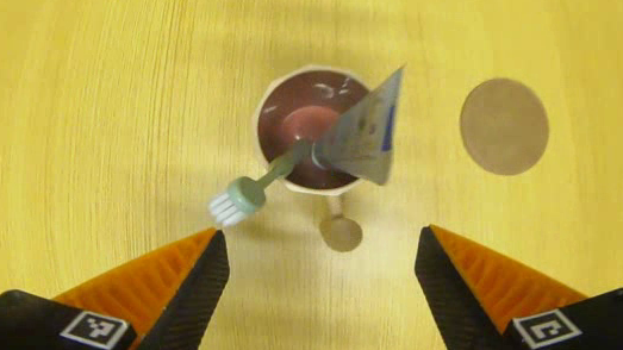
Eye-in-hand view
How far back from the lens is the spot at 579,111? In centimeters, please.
approximately 30.6 cm
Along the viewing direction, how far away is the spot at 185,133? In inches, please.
approximately 11.5 in
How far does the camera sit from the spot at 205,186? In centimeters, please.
approximately 29.4 cm
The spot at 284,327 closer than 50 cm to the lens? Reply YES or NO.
YES
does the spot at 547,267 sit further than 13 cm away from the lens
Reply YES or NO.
YES
